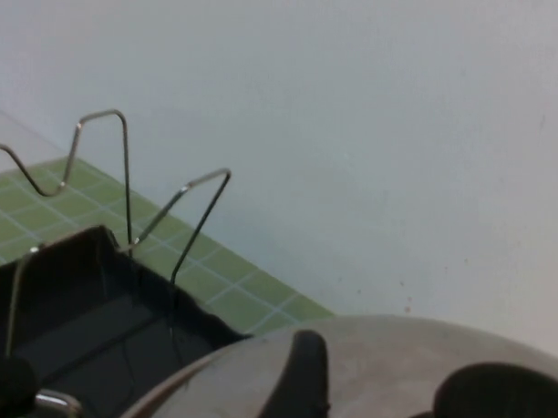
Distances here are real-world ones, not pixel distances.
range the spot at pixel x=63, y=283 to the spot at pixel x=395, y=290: 0.267 metres
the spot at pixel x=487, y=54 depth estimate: 0.323 metres
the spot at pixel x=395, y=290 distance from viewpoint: 0.445 metres
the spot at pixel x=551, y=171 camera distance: 0.325 metres
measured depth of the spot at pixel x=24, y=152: 0.634 metres
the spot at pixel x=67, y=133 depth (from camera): 0.670 metres
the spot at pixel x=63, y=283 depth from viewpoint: 0.445 metres
